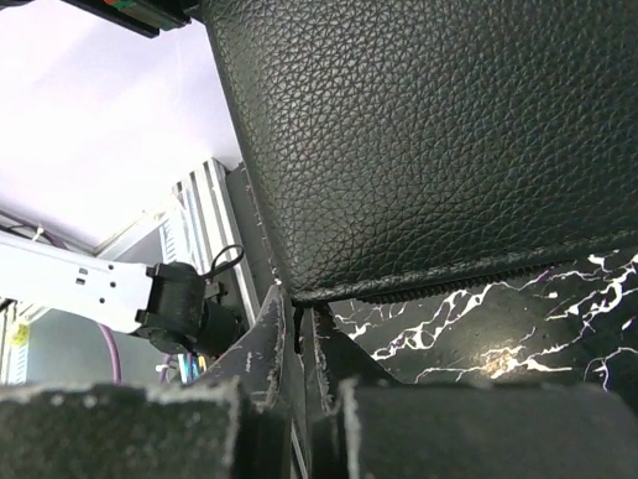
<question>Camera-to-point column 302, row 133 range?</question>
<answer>The camera is separated from point column 302, row 133 by 10.7 cm.</answer>
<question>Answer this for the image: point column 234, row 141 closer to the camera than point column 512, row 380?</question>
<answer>No</answer>
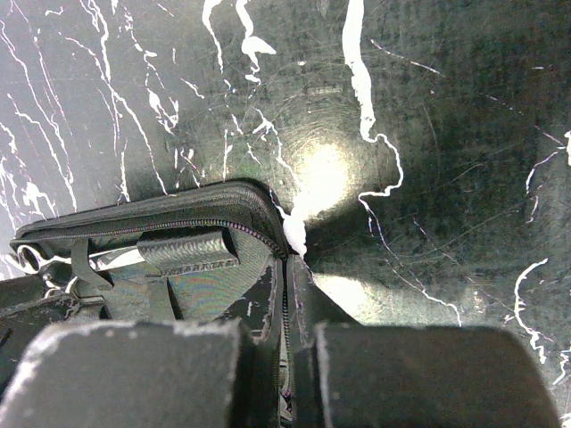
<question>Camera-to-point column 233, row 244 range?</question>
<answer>The camera is separated from point column 233, row 244 by 16.0 cm.</answer>
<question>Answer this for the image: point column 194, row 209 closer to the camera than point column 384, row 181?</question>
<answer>No</answer>
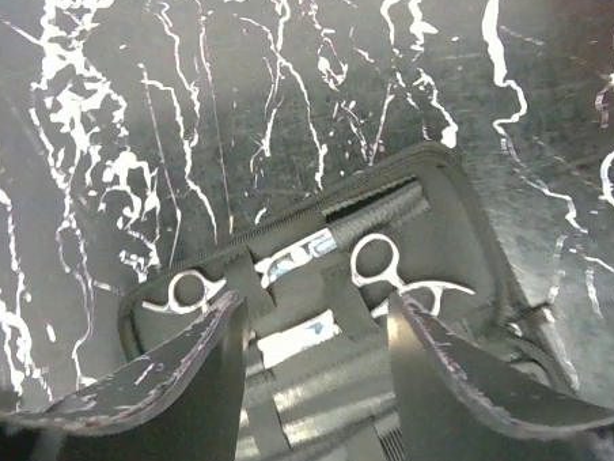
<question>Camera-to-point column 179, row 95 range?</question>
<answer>The camera is separated from point column 179, row 95 by 32.2 cm.</answer>
